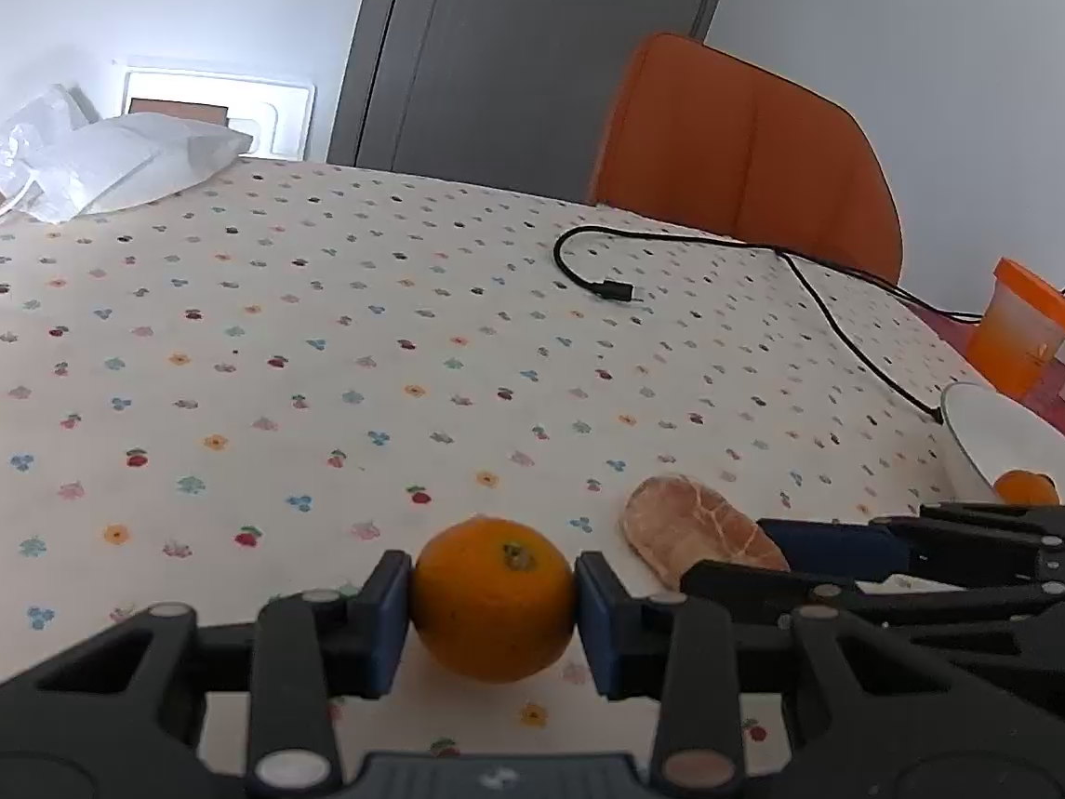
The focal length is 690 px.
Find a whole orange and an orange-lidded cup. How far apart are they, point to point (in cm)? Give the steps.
Whole orange: pixel (492, 590), depth ≈ 13.2 cm
Orange-lidded cup: pixel (1029, 317), depth ≈ 46.7 cm
Gap in the image plane ≈ 47.4 cm
Depth gap = 46.7 - 13.2 = 33.5 cm
Distance = sqrt(gap in the image plane^2 + depth gap^2) = sqrt(47.4^2 + 33.5^2) = 58.0 cm
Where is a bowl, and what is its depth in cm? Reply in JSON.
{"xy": [993, 434], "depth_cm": 35.5}
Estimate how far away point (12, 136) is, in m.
1.12
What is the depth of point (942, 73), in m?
0.97
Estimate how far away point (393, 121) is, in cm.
159.0
